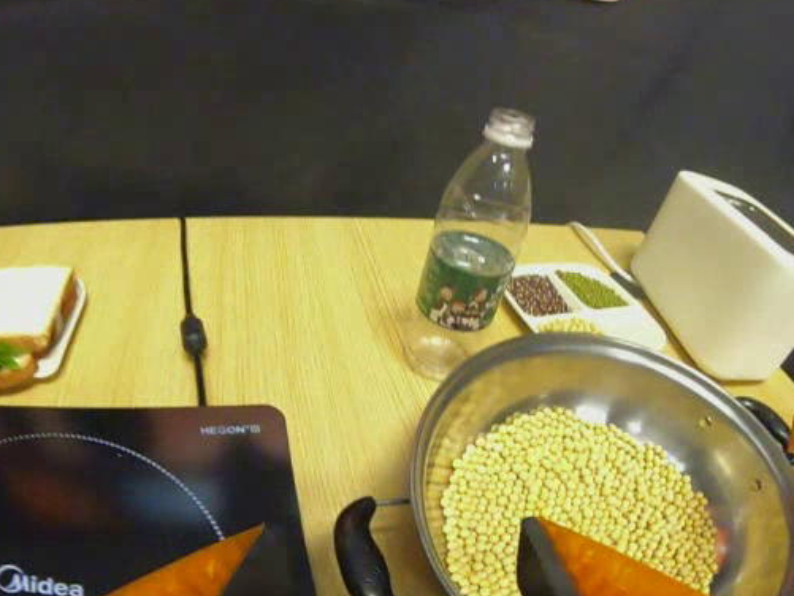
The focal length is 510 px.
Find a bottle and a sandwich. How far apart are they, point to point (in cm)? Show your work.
Bottle: pixel (484, 208), depth ≈ 30.4 cm
Sandwich: pixel (3, 324), depth ≈ 31.1 cm
Difference in the image plane ≈ 36.8 cm
Depth difference = 31.1 - 30.4 = 0.7 cm
Straight-line distance = √(difference in the image plane² + depth difference²) = √(36.8² + 0.7²) = 36.8 cm
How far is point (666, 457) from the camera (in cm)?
32.1
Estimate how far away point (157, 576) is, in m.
0.10
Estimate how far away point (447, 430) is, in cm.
29.2
